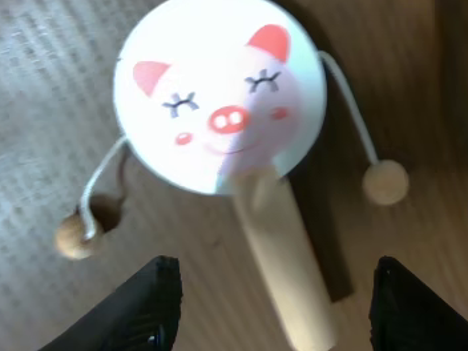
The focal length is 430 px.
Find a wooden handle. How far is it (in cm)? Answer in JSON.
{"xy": [266, 205], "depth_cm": 11.7}
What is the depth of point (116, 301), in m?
0.072
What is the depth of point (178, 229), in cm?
12.7
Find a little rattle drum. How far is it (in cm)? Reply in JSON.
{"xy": [221, 83], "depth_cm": 10.6}
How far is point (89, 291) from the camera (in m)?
0.131
